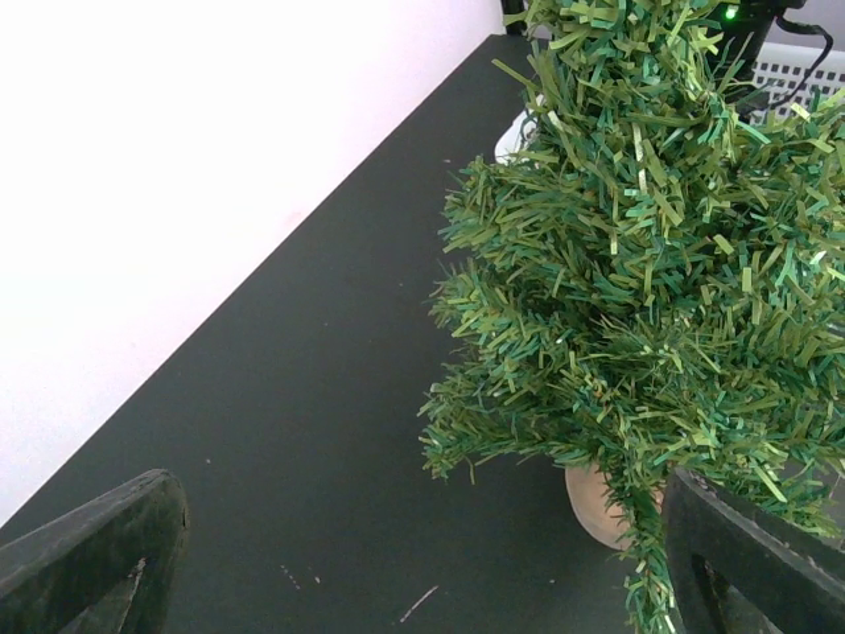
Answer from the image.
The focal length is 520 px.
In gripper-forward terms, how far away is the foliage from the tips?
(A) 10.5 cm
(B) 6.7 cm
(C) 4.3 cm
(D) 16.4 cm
A

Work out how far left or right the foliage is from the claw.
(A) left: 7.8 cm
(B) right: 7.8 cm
B

